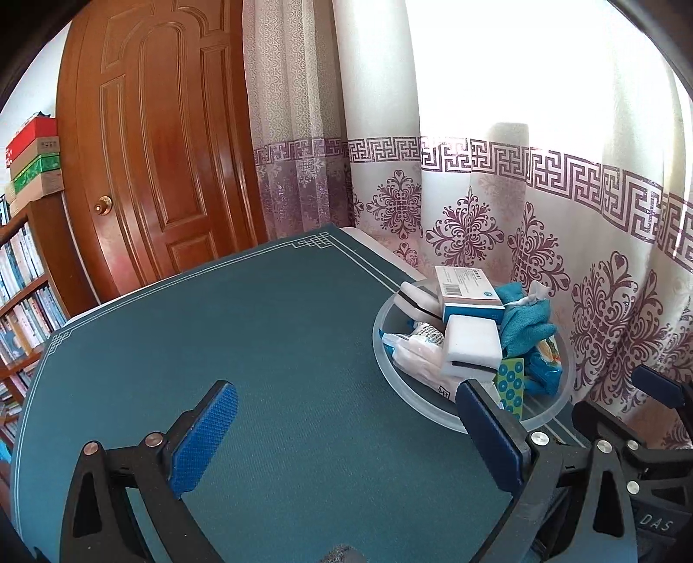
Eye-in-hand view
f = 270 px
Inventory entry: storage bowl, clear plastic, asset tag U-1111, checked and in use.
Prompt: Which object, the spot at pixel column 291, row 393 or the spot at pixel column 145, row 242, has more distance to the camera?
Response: The spot at pixel column 145, row 242

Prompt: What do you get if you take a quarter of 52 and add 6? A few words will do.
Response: Nineteen in total

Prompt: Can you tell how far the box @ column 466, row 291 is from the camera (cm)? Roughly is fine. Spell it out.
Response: Twenty-six centimetres

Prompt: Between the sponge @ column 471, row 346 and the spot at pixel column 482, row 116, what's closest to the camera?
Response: The sponge @ column 471, row 346

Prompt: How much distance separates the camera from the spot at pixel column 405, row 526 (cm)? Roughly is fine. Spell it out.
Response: Fourteen centimetres

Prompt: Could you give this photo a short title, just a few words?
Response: Gripper beside a filled bowl

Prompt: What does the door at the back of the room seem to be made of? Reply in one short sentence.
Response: The door seems to be made of wood.

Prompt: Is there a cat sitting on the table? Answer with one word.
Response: No

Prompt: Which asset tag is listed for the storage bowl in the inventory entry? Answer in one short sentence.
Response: The storage bowl's asset tag is U-1111.

